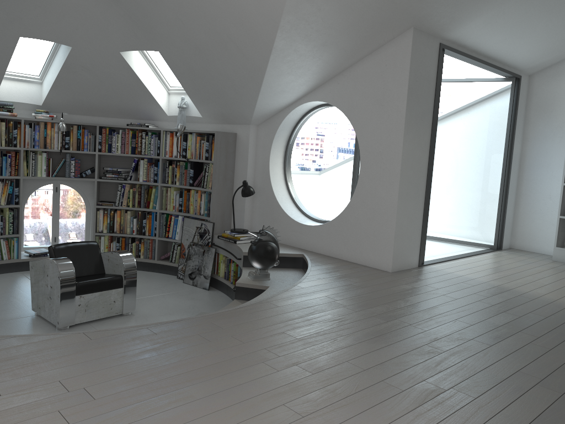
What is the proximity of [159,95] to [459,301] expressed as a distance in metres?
4.77

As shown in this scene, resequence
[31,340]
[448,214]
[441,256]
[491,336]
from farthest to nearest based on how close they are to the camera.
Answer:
[448,214] → [441,256] → [491,336] → [31,340]

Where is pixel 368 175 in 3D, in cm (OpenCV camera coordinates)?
(91, -23, 520)

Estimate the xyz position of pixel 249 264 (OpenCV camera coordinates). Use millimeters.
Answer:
(-378, 756, 5534)

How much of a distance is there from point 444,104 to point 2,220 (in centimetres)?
3686

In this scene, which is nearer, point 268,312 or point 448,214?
point 268,312

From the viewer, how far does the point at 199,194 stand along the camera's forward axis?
6.69 meters

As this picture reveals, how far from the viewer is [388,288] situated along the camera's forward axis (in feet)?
14.4

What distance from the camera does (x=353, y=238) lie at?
5.36 metres

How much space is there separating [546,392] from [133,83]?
576cm

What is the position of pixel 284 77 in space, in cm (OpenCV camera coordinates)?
(3, -129, 526)

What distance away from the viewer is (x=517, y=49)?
232 inches

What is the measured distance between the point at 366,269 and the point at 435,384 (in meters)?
2.53

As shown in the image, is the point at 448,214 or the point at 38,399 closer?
the point at 38,399

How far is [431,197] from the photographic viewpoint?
2790cm

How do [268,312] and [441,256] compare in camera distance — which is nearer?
[268,312]

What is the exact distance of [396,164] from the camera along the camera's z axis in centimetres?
495

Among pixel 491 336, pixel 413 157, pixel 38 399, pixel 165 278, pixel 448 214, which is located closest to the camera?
pixel 38 399

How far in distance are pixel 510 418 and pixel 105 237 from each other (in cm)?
601

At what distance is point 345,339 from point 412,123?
267 centimetres

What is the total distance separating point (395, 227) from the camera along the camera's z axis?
4969mm

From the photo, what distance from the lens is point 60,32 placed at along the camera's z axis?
5644 millimetres

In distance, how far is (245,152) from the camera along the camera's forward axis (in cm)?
649
